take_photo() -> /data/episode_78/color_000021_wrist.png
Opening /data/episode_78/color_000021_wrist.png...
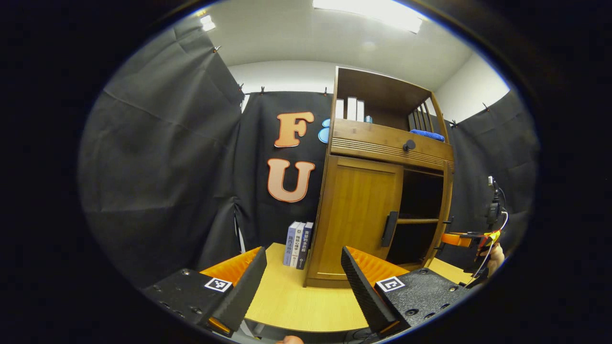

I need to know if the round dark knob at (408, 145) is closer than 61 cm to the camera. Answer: yep
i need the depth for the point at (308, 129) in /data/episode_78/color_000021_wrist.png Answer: 105.8 cm
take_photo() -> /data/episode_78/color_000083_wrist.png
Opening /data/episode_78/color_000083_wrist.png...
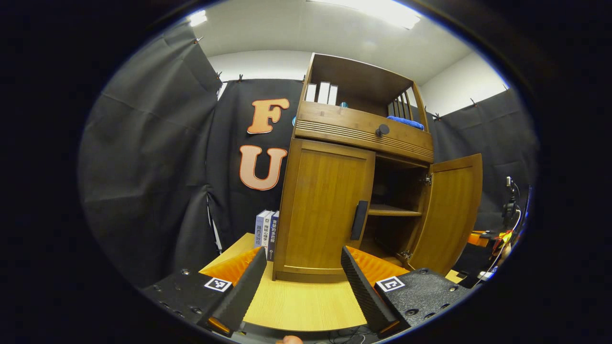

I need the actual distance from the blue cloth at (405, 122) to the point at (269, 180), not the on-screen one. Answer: 87.9 cm
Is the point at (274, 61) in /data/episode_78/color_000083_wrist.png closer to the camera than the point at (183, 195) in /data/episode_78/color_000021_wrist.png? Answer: nope
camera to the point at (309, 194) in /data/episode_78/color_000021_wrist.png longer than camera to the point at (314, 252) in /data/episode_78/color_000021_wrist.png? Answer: yep
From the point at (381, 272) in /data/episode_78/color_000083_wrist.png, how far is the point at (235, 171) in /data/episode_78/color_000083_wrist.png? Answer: 107.4 cm
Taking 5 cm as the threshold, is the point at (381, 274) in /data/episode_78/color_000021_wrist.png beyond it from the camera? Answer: yep
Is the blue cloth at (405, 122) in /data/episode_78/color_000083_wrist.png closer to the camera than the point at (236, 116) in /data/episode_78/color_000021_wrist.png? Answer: yep
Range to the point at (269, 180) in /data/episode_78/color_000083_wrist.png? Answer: 100.2 cm
